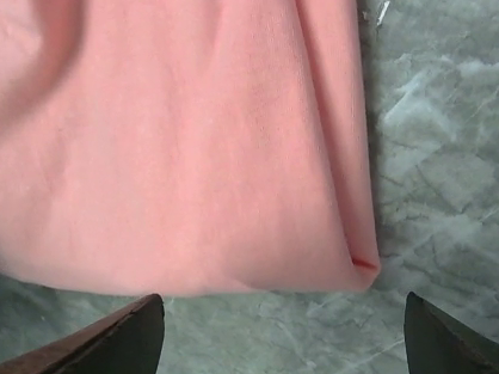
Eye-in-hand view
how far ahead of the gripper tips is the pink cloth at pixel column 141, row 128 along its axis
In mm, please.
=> 68 mm forward.
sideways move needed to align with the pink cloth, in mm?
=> My estimate is 55 mm to the left.
